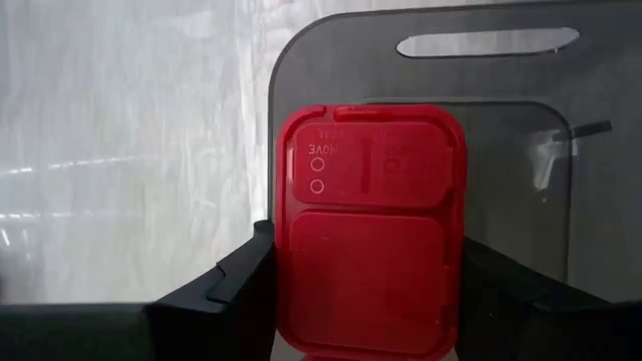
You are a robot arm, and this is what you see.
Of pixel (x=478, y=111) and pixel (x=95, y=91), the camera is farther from pixel (x=95, y=91).
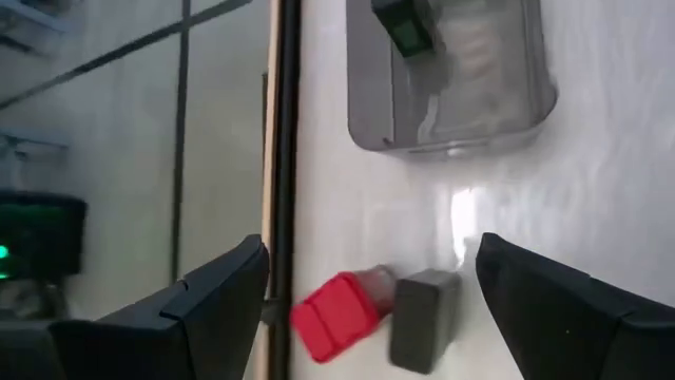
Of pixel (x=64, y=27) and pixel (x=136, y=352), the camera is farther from pixel (x=64, y=27).
